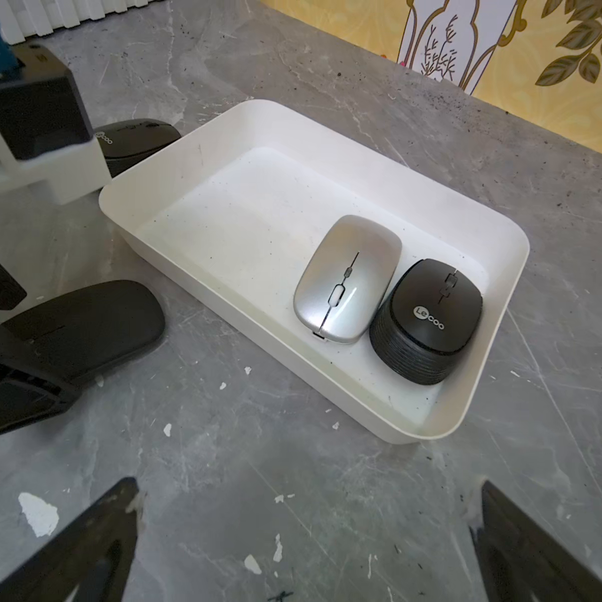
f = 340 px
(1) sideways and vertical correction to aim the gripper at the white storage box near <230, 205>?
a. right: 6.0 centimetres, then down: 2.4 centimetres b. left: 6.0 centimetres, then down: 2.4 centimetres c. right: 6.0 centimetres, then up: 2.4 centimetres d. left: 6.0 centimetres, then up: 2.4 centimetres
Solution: d.
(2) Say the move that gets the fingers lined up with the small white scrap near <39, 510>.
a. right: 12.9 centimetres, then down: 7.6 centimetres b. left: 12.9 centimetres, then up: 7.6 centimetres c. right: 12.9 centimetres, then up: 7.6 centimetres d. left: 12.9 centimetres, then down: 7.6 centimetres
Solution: d.
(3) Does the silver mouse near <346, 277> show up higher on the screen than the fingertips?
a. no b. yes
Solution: b.
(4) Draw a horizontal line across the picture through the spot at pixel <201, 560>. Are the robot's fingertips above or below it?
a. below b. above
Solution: b.
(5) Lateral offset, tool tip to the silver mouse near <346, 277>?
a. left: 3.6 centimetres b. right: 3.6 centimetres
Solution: b.
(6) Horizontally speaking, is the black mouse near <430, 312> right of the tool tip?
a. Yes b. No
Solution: a.
